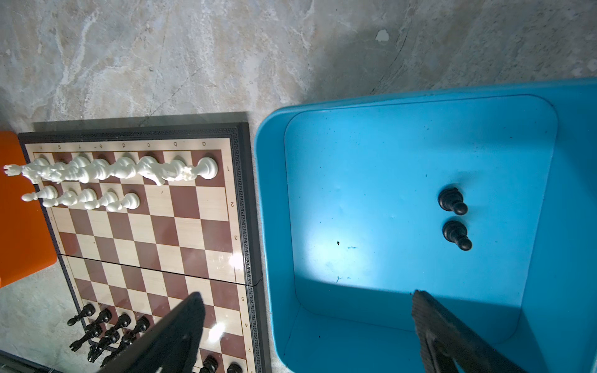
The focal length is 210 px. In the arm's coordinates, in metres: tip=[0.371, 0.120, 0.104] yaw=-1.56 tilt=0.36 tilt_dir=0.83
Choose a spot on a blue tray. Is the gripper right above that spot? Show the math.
Blue tray: pixel (357, 162)
Where the gripper would land: (332, 219)
Offset right in the picture ≈ 0.019 m
Offset up in the picture ≈ 0.048 m
Picture right, in the arm's axes = (cos(yaw), sin(yaw)) = (cos(-1.56), sin(-1.56)) = (0.011, -1.000)
Picture up, in the arm's axes = (-sin(yaw), cos(yaw)) = (1.000, 0.011)
Move = offset right × picture right + offset up × picture up = 0.019 × (0.011, -1.000) + 0.048 × (1.000, 0.011) = (0.048, -0.018) m
Goal = tip + move = (0.371, 0.120) + (0.048, -0.018) = (0.419, 0.102) m
Distance to move = √(0.048² + (-0.018)²) = 0.051 m
Lined up (within 0.02 m)? 0.051 ≥ 0.02, so no
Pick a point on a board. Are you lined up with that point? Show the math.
Board: pixel (140, 257)
Where the gripper would land: (332, 219)
Offset right in the picture ≈ -0.217 m
Offset up in the picture ≈ -0.059 m
Picture right, in the arm's axes = (cos(yaw), sin(yaw)) = (cos(-1.56), sin(-1.56)) = (0.011, -1.000)
Picture up, in the arm's axes = (-sin(yaw), cos(yaw)) = (1.000, 0.011)
Move = offset right × picture right + offset up × picture up = -0.217 × (0.011, -1.000) + (-0.059) × (1.000, 0.011) = (-0.061, 0.216) m
Goal = tip + move = (0.371, 0.120) + (-0.061, 0.216) = (0.310, 0.336) m
Distance to move = √((-0.061)² + 0.216²) = 0.224 m
Lined up (within 0.02 m)? 0.224 ≥ 0.02, so no
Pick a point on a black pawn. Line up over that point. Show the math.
Black pawn: pixel (451, 198)
Where the gripper would land: (332, 219)
Offset right in the picture ≈ 0.083 m
Offset up in the picture ≈ 0.027 m
Picture right, in the arm's axes = (cos(yaw), sin(yaw)) = (cos(-1.56), sin(-1.56)) = (0.011, -1.000)
Picture up, in the arm's axes = (-sin(yaw), cos(yaw)) = (1.000, 0.011)
Move = offset right × picture right + offset up × picture up = 0.083 × (0.011, -1.000) + 0.027 × (1.000, 0.011) = (0.028, -0.083) m
Goal = tip + move = (0.371, 0.120) + (0.028, -0.083) = (0.399, 0.037) m
Distance to move = √(0.028² + (-0.083)²) = 0.088 m
Lined up before moving (within 0.02 m)? 0.088 ≥ 0.02, so no
